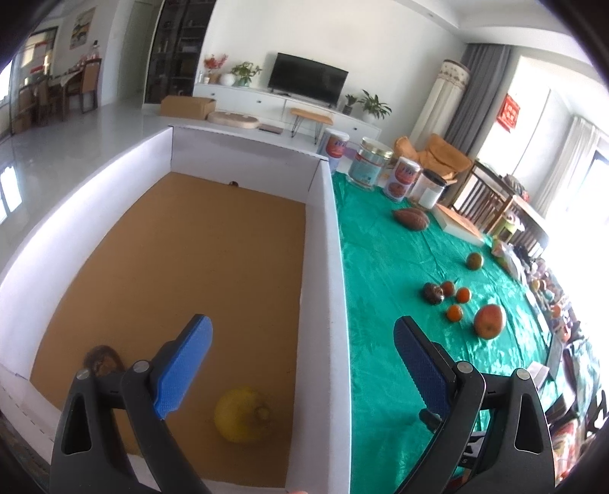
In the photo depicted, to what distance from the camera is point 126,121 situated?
1.86 m

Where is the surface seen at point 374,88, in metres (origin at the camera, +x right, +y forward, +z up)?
(0.900, 2.282, 2.010)

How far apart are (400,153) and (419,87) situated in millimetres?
1361

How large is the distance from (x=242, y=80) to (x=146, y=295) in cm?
295.5

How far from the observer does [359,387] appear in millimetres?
226

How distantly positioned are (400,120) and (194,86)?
2.65 m

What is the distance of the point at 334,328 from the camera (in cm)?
16.0

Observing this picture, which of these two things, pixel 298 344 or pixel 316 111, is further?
pixel 316 111

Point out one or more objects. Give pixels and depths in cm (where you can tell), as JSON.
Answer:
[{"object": "white box", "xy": [327, 243], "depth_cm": 22.5}, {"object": "green tablecloth", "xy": [385, 266], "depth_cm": 39.5}, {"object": "yellow fruit", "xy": [242, 414], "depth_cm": 14.7}, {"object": "dark brown fruit", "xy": [103, 359]}]

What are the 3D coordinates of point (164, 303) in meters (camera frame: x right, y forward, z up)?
(-0.151, 0.224, -0.058)

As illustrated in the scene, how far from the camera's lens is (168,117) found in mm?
2103

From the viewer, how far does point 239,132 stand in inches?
82.35

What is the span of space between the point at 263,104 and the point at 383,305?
9.077 ft

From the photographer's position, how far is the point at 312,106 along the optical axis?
2.36m

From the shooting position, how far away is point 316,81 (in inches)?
89.23

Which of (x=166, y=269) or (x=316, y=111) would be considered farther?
(x=316, y=111)

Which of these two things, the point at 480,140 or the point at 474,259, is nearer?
the point at 474,259

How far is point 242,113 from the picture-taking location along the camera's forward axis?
2.40 m
